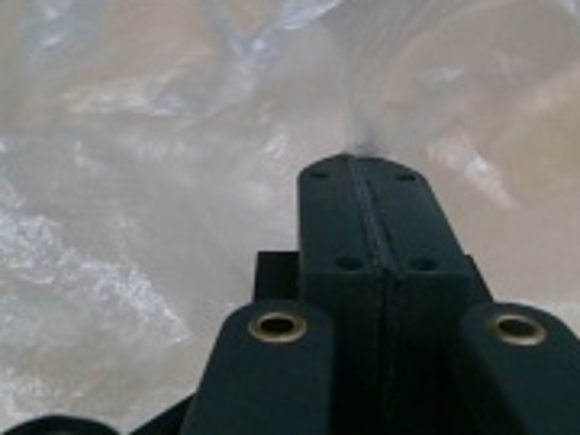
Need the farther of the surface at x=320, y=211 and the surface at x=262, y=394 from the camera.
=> surface at x=320, y=211
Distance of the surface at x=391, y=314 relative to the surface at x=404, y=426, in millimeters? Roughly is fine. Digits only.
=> 14
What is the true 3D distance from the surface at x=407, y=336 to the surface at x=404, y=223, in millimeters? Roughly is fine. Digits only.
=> 18
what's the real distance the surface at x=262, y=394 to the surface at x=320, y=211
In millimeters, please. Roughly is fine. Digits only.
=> 43
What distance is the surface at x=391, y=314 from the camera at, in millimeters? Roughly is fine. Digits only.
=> 82
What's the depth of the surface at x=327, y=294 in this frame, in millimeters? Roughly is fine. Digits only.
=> 83
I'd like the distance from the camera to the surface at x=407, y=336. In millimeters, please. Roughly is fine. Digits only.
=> 82
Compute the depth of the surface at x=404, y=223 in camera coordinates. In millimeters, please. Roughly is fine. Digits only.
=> 95
